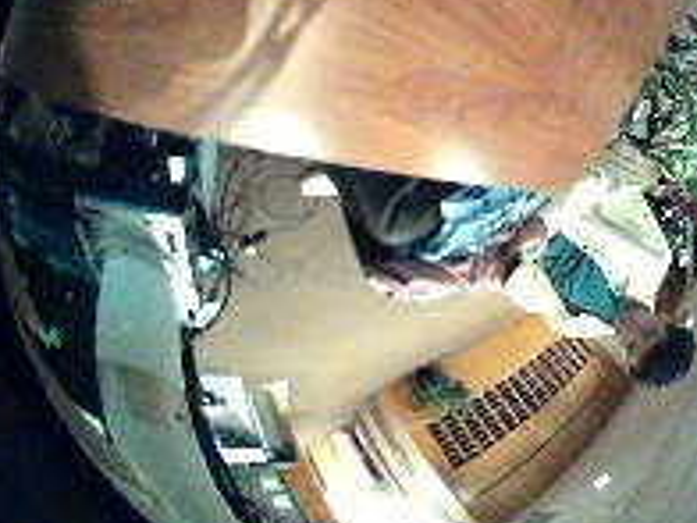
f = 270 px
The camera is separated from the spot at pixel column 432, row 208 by 51.0 cm.
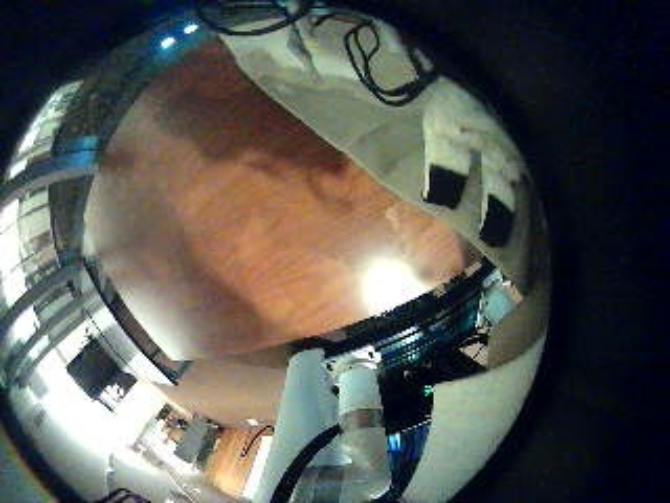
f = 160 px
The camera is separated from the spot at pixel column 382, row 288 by 19.3 cm.
